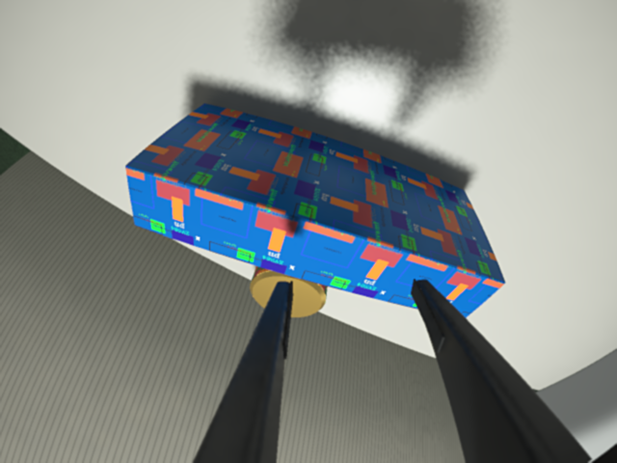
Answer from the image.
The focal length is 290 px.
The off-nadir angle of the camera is 42°.
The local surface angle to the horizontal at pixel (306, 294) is 0°.
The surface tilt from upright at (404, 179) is 0°.
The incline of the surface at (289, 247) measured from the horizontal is 0°.
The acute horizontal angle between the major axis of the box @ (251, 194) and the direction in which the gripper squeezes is 17°.
